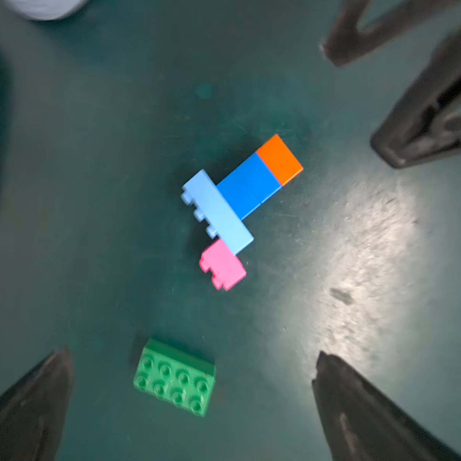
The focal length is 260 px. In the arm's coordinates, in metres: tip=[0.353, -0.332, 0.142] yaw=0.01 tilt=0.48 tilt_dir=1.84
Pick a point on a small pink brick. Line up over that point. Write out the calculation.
Small pink brick: pixel (217, 258)
Where the gripper would land: (215, 285)
Offset right in the image ≈ 0.003 m
Offset up in the image ≈ 0.027 m
Image right, in the arm's axes = (cos(yaw), sin(yaw)) = (cos(0.01), sin(0.01)) = (1.000, 0.010)
Image up, in the arm's axes = (-sin(yaw), cos(yaw)) = (-0.010, 1.000)
Move = offset right × image right + offset up × image up = 0.003 × (1.000, 0.010) + 0.027 × (-0.010, 1.000) = (0.003, 0.027) m
Target = tip + move = (0.353, -0.332) + (0.003, 0.027) = (0.356, -0.305) m
Distance to move = √(0.003² + 0.027²) = 0.027 m
Lined up before the move (within 0.02 m)? 0.027 ≥ 0.02, so no
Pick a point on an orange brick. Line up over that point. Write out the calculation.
Orange brick: pixel (274, 152)
Where the gripper would land: (215, 285)
Offset right in the image ≈ 0.043 m
Offset up in the image ≈ 0.097 m
Image right, in the arm's axes = (cos(yaw), sin(yaw)) = (cos(0.01), sin(0.01)) = (1.000, 0.010)
Image up, in the arm's axes = (-sin(yaw), cos(yaw)) = (-0.010, 1.000)
Move = offset right × image right + offset up × image up = 0.043 × (1.000, 0.010) + 0.097 × (-0.010, 1.000) = (0.042, 0.097) m
Target = tip + move = (0.353, -0.332) + (0.042, 0.097) = (0.395, -0.235) m
Distance to move = √(0.042² + 0.097²) = 0.106 m
Lined up before the move (within 0.02 m)? 0.106 ≥ 0.02, so no
